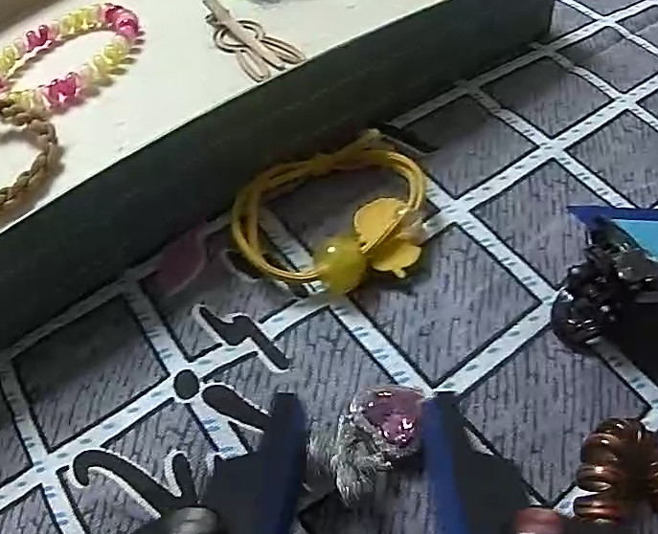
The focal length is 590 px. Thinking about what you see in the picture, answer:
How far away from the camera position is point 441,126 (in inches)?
7.31

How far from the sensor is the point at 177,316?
5.94 inches

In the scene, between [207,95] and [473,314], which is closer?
[473,314]

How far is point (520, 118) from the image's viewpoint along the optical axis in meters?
0.186

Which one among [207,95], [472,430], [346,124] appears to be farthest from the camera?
[207,95]

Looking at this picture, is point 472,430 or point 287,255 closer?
point 472,430

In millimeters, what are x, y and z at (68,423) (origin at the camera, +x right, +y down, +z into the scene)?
(-66, 39, 135)

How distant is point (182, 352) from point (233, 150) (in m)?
0.055

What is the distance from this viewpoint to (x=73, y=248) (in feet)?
0.466

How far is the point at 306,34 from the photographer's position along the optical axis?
8.59 inches

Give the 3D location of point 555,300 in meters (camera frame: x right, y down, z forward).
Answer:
(0.058, 0.009, 0.144)

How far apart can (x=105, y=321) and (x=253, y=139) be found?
0.209ft

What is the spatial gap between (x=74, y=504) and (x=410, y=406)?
3.25 inches

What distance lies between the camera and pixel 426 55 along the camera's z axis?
0.591ft

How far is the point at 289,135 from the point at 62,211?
6.7 cm

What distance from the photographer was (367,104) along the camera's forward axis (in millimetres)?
179

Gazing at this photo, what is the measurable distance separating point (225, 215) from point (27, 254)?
0.059 m

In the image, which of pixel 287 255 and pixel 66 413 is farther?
pixel 287 255

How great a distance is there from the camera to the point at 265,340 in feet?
0.477

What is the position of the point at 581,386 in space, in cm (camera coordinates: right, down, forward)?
(6.0, 2.9, 13.1)

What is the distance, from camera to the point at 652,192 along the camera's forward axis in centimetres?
16.4

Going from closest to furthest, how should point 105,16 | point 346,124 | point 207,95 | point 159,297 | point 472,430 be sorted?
point 472,430, point 159,297, point 346,124, point 207,95, point 105,16

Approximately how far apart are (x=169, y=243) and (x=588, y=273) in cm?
11.3
